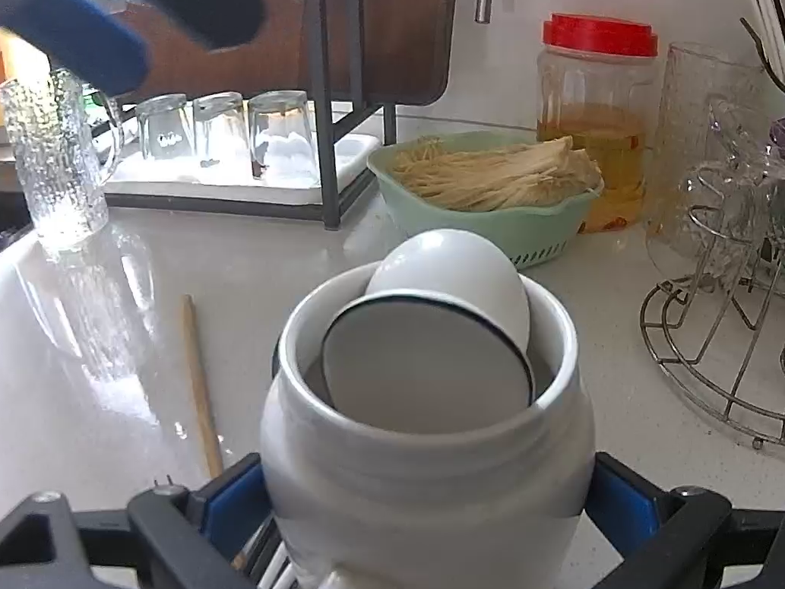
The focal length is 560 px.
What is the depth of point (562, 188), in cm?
32.3
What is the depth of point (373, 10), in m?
0.411
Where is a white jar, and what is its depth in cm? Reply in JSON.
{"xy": [469, 520], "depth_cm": 9.4}
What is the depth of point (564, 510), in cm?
10.5
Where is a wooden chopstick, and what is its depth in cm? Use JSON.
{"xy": [198, 383], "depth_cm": 28.6}
